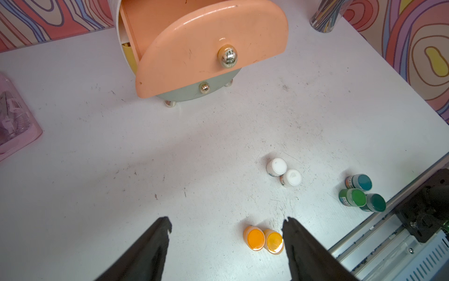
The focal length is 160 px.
the knob near (x=228, y=57) lateral displacement relative to the gripper: right by 3 mm
fingertips to the dark-green-lidded plastic paint pot near (x=376, y=205): 378 mm
the knob near (x=228, y=57) approach-axis distance ahead of gripper: 126 mm
Cam view up-or-down from the gripper axis for the knob near (x=228, y=57): up
